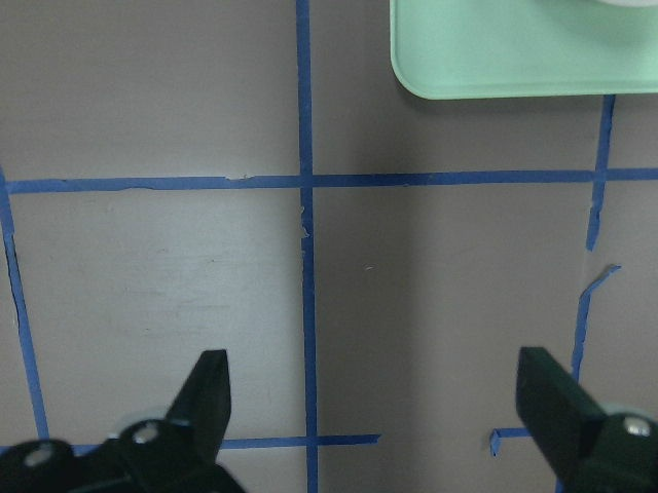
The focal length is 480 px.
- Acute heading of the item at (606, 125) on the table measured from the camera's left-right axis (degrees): 89
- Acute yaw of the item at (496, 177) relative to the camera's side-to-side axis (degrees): 1
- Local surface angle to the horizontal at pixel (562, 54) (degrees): 3
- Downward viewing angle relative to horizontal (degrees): 76
